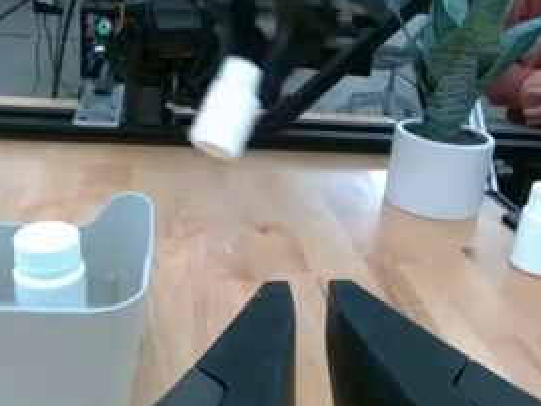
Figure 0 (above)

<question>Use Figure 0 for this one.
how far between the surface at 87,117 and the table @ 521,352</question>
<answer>0.536m</answer>
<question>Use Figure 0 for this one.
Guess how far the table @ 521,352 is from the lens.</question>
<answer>0.435m</answer>
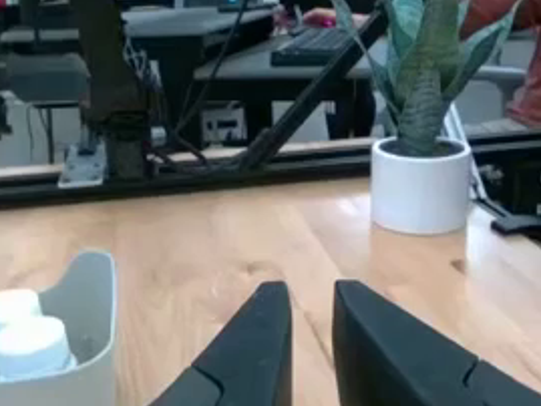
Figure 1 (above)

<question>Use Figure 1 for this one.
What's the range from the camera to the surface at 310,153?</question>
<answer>0.835m</answer>
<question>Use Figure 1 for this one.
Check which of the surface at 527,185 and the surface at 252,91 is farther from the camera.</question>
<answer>the surface at 252,91</answer>
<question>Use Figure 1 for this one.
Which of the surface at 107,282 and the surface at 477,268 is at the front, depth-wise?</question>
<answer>the surface at 107,282</answer>
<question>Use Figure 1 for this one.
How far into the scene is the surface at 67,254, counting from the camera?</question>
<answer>0.613m</answer>
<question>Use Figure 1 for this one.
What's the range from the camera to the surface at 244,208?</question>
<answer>0.716m</answer>
